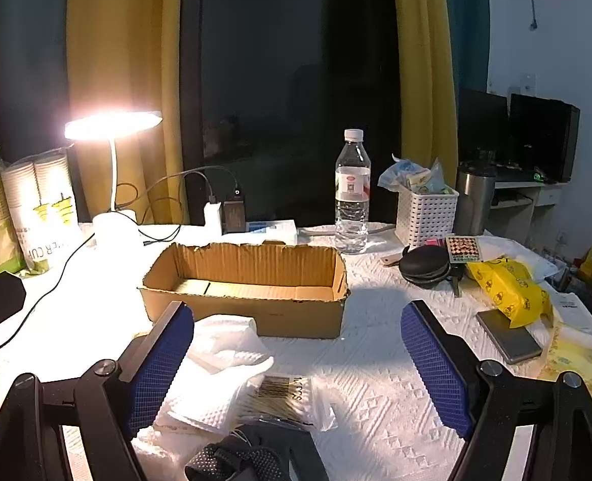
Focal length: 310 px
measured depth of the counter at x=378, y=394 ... 29.5 centimeters
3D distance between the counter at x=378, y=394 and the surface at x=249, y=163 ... 83.6 centimeters
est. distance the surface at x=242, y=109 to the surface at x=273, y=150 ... 17.0 centimeters
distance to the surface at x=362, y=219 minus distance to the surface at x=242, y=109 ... -35.7 centimeters
